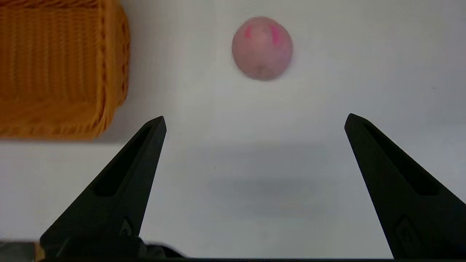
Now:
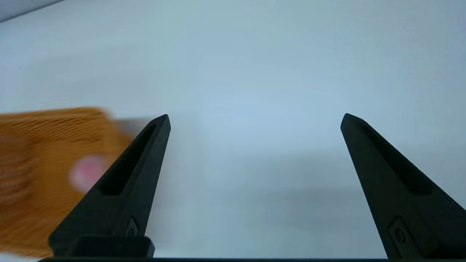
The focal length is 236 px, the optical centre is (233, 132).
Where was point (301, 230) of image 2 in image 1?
[307, 110]
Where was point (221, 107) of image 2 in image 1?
out of view
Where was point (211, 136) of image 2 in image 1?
[214, 10]
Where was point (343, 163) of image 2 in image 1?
[353, 42]
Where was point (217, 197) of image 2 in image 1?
[218, 79]
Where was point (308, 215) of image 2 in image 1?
[315, 94]
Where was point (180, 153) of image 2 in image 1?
[174, 30]
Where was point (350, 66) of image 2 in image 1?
out of view
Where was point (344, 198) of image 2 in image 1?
[351, 76]
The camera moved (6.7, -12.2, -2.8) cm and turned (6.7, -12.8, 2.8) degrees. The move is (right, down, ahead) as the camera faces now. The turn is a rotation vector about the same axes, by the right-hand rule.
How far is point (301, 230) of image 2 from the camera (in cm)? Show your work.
In image 1: (307, 110)
Lens distortion: small
Corrected for the turn = (307, 110) rotated by (-6.7, 12.8, -2.8) degrees = (369, 132)
Parallax in y = 132 − 230 = -98 px
Pixels from centre = 132 − 132 = 0 px
Depth = (focal length × move down − pixels from centre × move ahead) ÷ parallax = (236 × (-12.2) − 0 × (-2.8)) ÷ (-98) = (-2879.2 − 0) ÷ (-98) = -2879.2 ÷ (-98) = 29.4 cm
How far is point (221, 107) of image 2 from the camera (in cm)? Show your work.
In image 1: out of view, so can't triangulate
Depth by eye ≈ 32.9 cm
